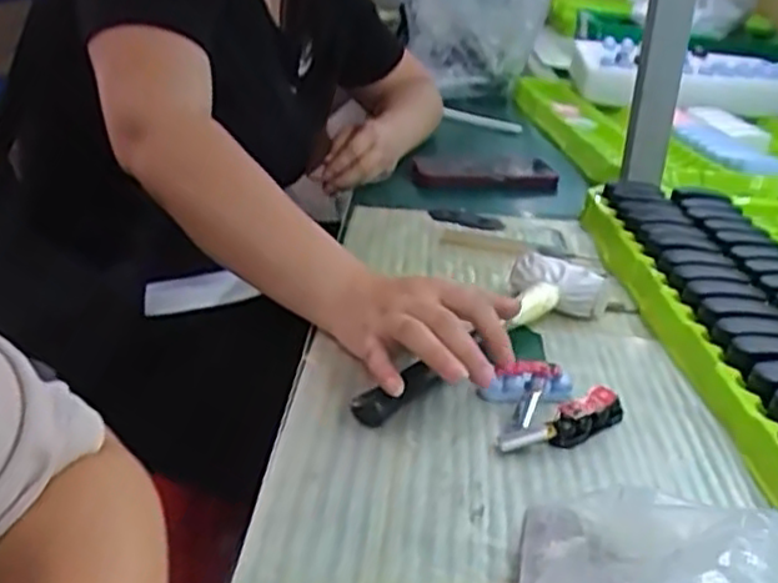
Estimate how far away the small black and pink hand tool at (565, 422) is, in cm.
50.6
